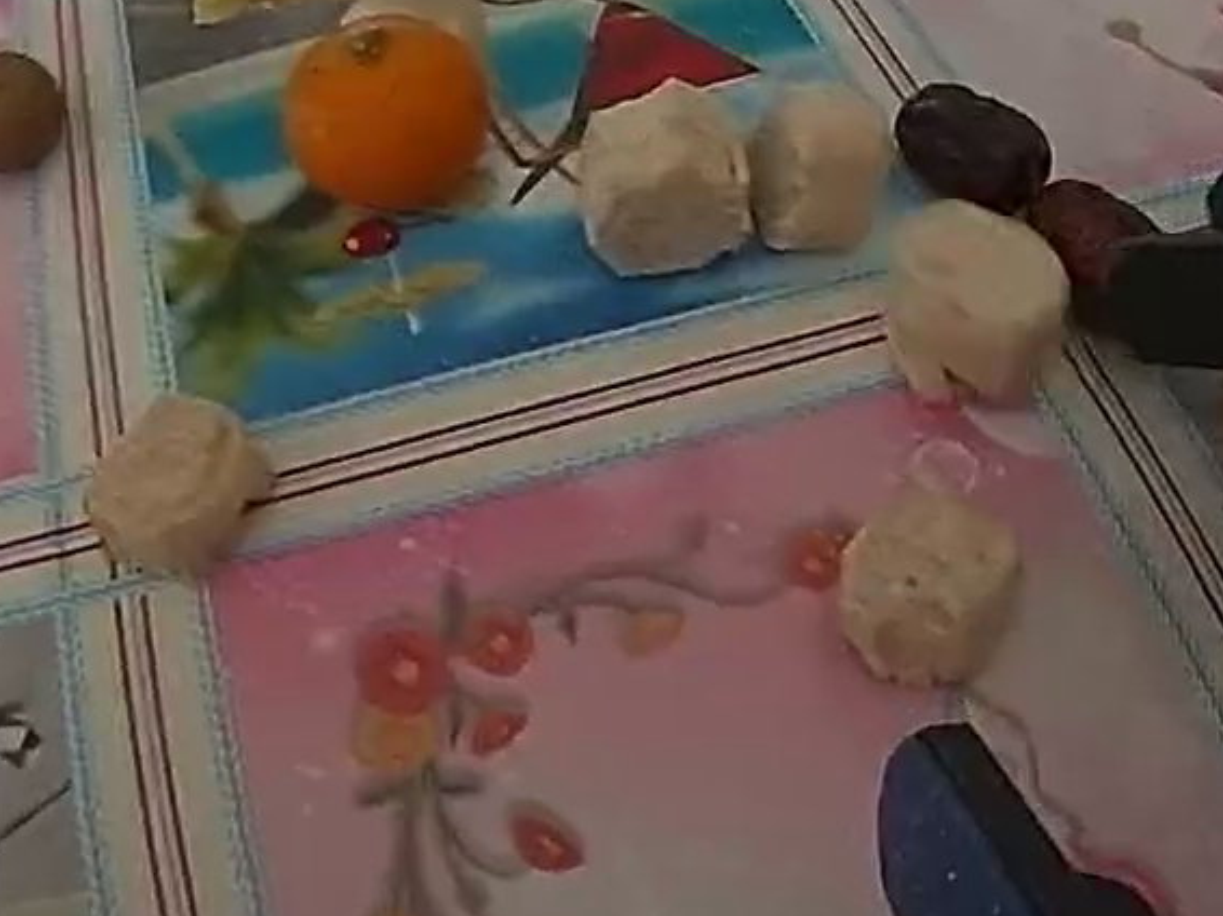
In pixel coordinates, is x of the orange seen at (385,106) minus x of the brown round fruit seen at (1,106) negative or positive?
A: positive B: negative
A
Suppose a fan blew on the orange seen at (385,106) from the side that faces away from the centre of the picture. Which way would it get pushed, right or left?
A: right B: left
A
